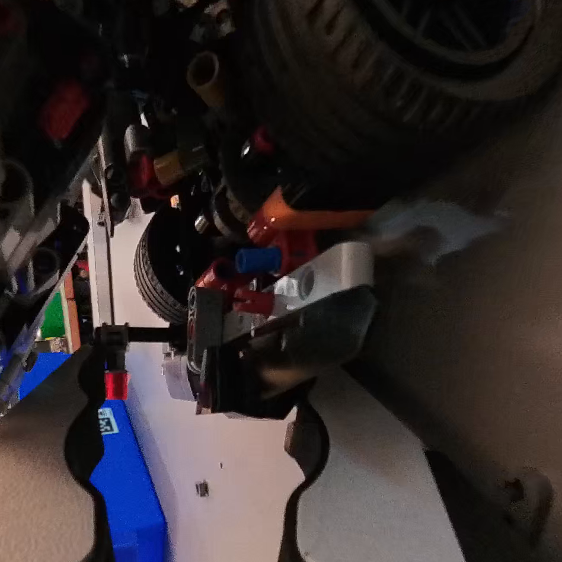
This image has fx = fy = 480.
the surface at (x=423, y=555)/the surface at (x=516, y=364) farther from lens: The surface at (x=516, y=364).
real distance the surface at (x=488, y=462) to the surface at (x=217, y=95): 3.4 inches.
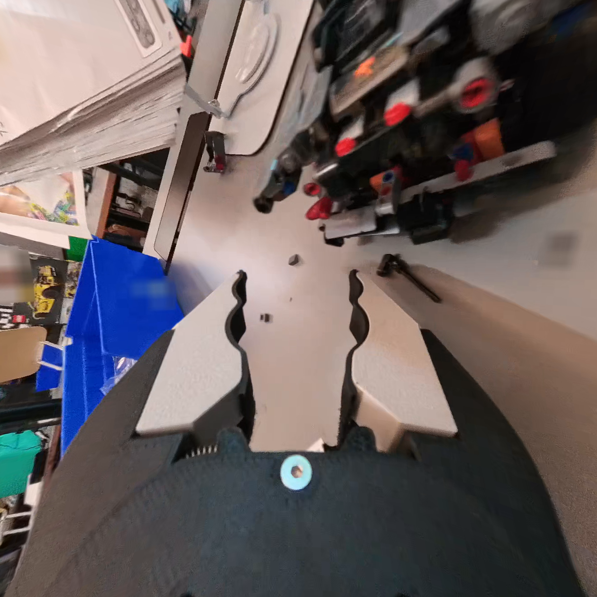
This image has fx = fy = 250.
the surface at (x=279, y=329)/the surface at (x=400, y=64) farther from lens: The surface at (x=279, y=329).
real distance the surface at (x=285, y=414) to the surface at (x=225, y=62): 19.4 inches.
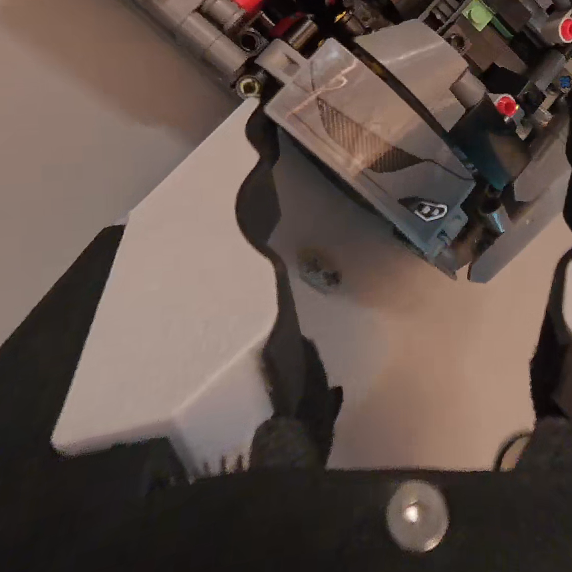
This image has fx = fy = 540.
the surface at (x=173, y=11)/the surface at (x=470, y=251) farther from lens: The surface at (x=470, y=251).
real distance the surface at (x=370, y=451) to the surface at (x=388, y=321): 1.6 inches.
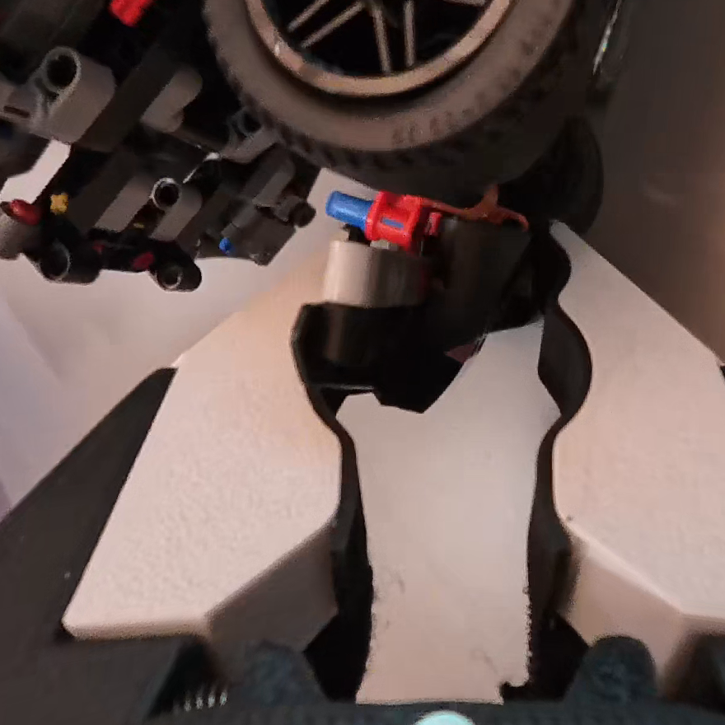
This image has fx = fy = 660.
the surface at (x=17, y=554)/the surface at (x=654, y=93) farther from lens: The surface at (x=654, y=93).
real distance the surface at (x=514, y=57) to the surface at (x=558, y=259): 2.3 inches.
